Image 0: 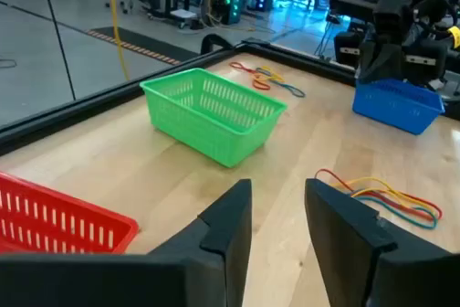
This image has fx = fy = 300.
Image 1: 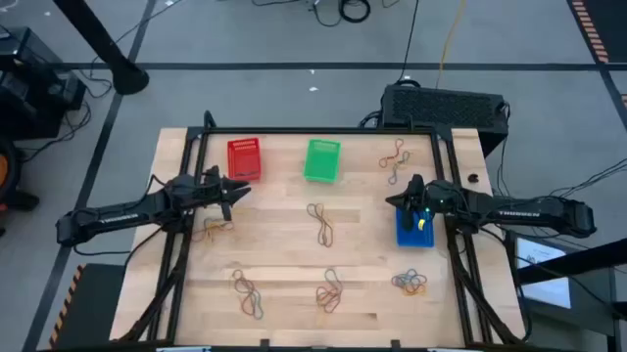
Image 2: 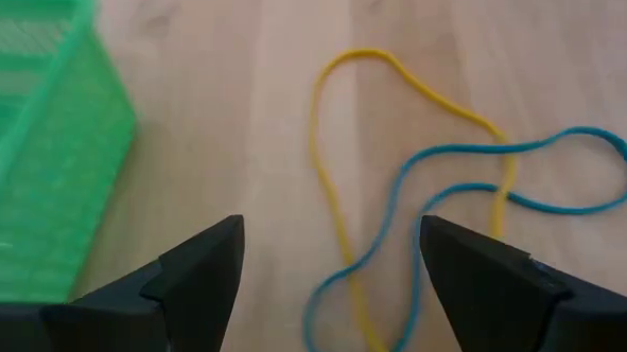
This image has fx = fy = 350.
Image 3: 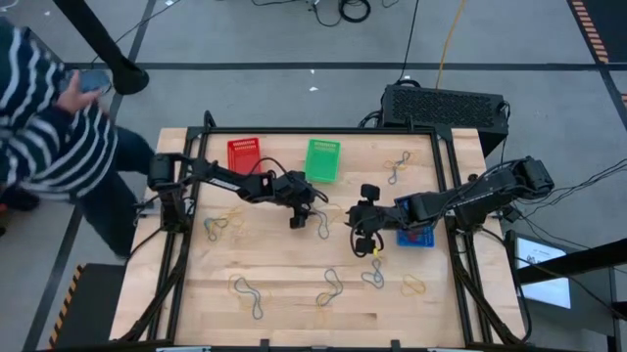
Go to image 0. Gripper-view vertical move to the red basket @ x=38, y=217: Down
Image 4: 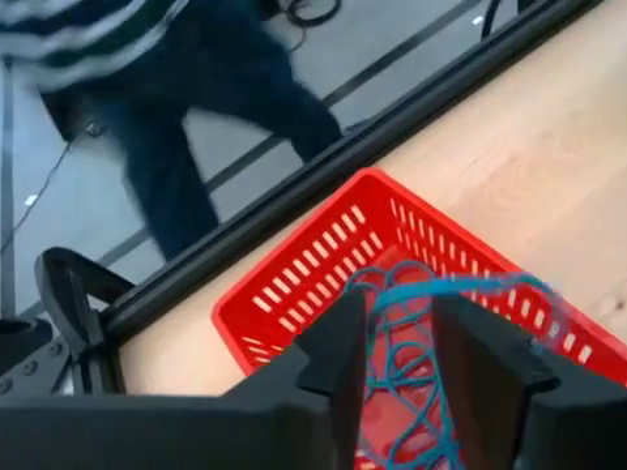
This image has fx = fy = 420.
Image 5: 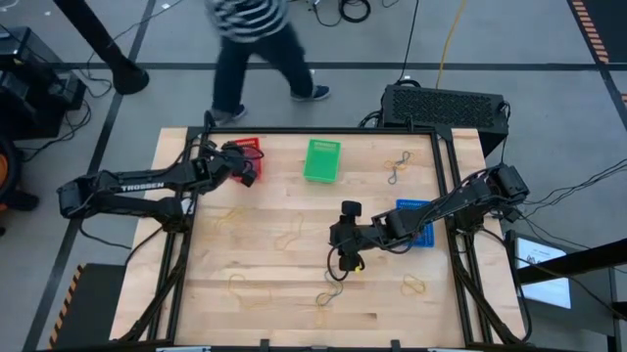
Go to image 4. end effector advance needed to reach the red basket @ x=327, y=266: 12.0 cm
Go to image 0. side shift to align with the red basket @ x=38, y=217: 15.4 cm left
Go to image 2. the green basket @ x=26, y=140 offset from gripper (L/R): 8.4 cm left
